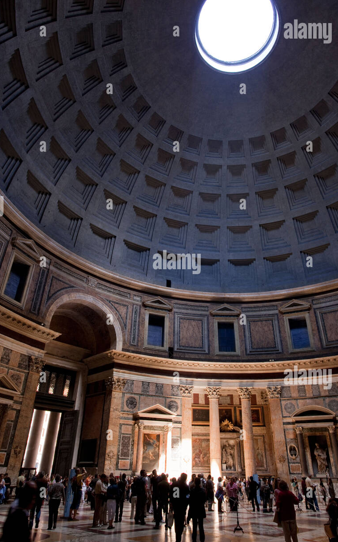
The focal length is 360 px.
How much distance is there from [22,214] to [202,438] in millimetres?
20371

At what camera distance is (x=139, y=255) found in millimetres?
29105

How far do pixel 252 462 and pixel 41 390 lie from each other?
15.1 m

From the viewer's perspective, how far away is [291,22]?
25.0 meters

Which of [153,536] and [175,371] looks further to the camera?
[175,371]

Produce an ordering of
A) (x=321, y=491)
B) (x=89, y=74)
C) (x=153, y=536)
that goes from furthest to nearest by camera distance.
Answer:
(x=89, y=74)
(x=321, y=491)
(x=153, y=536)

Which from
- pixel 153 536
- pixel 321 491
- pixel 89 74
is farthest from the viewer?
pixel 89 74

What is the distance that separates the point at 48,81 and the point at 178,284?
54.4 ft

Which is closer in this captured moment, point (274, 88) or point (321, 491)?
point (321, 491)

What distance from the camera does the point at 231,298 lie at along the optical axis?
28742 millimetres

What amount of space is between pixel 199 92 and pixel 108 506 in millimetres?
27411

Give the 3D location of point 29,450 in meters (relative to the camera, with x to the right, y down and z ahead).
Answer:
(-10.79, 13.92, 27.32)

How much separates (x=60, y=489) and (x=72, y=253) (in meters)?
16.3

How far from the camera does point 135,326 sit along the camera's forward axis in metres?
25.9

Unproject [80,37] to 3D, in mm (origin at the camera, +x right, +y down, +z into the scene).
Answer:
(-5352, -14172, 22199)

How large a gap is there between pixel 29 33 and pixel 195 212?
1667cm

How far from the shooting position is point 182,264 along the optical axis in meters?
30.1

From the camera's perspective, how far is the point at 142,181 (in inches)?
1141

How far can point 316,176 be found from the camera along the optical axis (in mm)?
28584

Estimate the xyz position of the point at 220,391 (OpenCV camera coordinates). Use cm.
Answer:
(382, 893, 2594)

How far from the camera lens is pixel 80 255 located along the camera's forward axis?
25337 mm

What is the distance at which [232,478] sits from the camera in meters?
15.1

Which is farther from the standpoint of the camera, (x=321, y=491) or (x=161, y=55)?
(x=161, y=55)
